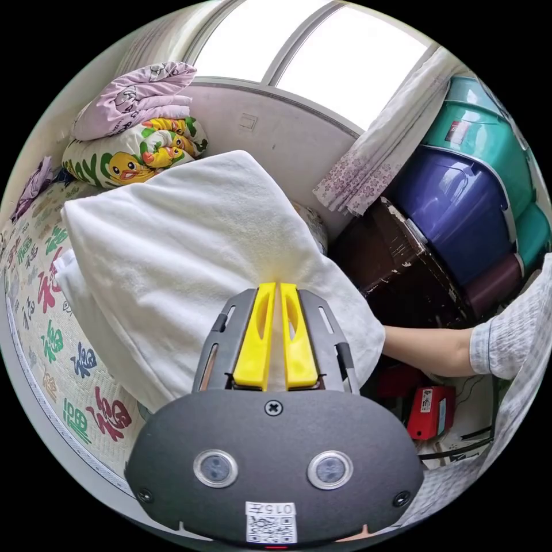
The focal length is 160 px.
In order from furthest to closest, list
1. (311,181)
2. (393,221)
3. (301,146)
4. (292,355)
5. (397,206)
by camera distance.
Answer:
(311,181) > (301,146) > (397,206) > (393,221) > (292,355)

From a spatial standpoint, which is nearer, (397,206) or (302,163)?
(397,206)

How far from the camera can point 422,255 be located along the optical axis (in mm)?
331

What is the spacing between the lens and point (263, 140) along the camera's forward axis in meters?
0.697

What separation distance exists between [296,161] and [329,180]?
0.791 ft

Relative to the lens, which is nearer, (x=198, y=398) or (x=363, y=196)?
(x=198, y=398)

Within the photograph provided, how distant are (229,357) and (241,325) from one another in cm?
2.0

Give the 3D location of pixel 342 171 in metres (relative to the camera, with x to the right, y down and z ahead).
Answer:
(0.288, -0.504, 0.602)

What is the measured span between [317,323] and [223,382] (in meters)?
0.056

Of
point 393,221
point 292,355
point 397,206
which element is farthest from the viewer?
point 397,206

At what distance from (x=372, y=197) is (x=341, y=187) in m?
0.152

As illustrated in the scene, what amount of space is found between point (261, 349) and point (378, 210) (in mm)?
742

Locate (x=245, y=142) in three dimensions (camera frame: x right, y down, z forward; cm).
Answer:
(-19.8, -81.0, 71.8)

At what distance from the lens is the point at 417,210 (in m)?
0.451

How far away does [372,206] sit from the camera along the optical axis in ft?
2.051

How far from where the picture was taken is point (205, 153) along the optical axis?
780mm

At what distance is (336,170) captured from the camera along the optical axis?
25.31 inches

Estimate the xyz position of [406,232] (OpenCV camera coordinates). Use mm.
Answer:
(401, -156, 403)

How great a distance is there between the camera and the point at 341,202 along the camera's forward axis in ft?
2.318

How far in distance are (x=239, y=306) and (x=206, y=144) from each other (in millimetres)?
1141

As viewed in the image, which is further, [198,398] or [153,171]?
[153,171]

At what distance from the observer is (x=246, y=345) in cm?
7.4

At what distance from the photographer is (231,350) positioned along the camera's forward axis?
7.1cm
